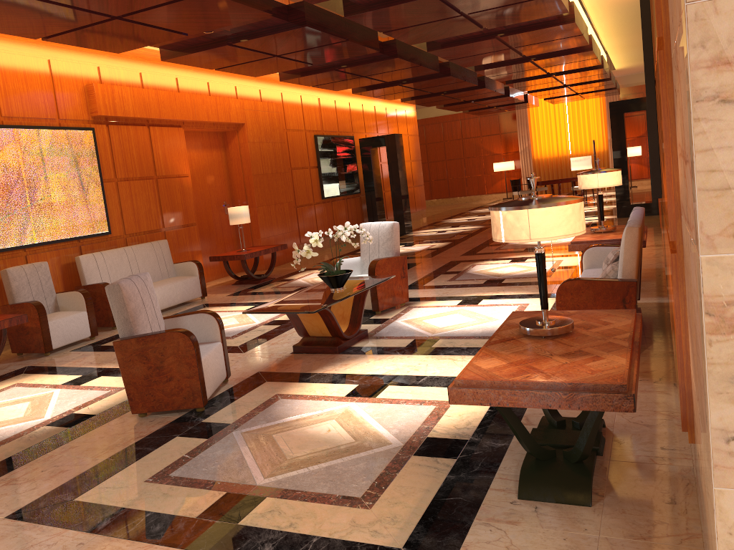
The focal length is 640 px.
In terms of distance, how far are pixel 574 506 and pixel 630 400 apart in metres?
0.64

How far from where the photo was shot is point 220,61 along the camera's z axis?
28.2 ft

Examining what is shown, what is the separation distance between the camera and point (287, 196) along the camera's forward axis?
41.9ft

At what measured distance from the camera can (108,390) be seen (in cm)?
523

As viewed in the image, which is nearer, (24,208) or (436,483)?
(436,483)

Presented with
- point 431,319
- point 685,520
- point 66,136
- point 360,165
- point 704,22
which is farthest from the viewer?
point 360,165

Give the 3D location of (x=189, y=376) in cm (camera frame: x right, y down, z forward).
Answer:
(-122, 87, 437)

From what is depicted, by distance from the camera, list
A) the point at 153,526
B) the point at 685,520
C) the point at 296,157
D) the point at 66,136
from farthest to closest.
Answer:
the point at 296,157, the point at 66,136, the point at 153,526, the point at 685,520

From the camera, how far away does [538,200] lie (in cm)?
299

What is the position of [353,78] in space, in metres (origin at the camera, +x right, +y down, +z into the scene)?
(-0.25, -3.08, 11.43)

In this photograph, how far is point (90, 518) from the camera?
3.08 meters

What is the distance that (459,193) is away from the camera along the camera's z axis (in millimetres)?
27031

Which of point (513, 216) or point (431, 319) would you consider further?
point (431, 319)

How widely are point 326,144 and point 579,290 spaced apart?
1074 cm

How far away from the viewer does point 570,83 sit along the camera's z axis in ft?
53.1

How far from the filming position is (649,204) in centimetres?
1351

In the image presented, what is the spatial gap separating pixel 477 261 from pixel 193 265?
14.2ft

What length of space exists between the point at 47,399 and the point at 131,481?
218cm

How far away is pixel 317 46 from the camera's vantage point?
330 inches

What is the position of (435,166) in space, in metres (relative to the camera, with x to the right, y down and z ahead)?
(2.94, -3.58, 27.30)

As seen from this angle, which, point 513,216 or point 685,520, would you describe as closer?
point 685,520

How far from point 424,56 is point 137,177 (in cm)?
525

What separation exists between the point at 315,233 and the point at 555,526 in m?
3.84
